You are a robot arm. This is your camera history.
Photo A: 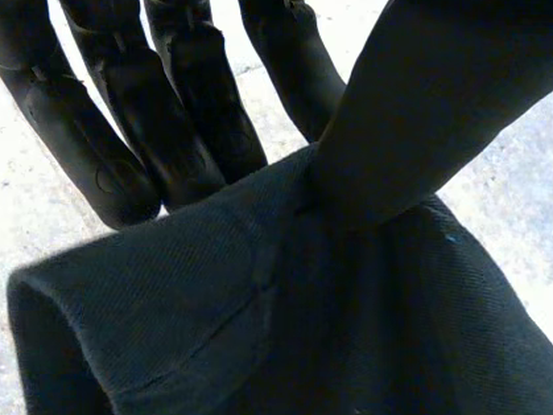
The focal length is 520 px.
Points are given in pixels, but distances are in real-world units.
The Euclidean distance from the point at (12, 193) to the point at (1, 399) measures nine inches.
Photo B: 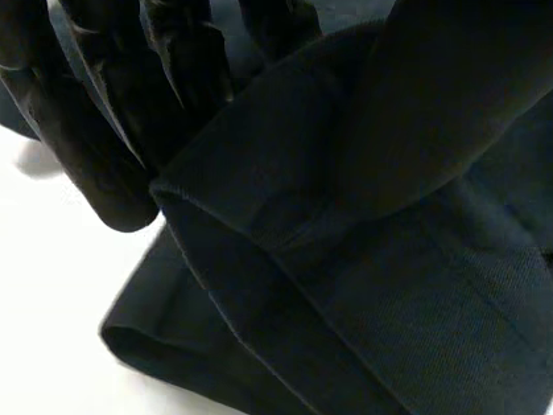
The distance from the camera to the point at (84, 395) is eight inches.
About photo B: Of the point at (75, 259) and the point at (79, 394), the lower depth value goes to the point at (79, 394).
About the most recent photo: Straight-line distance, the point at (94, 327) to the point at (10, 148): ten inches.
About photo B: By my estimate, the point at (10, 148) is seventeen inches from the camera.
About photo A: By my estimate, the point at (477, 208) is thirty-five inches from the camera.
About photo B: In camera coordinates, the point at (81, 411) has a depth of eight inches.
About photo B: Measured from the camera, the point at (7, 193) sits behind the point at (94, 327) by five inches.
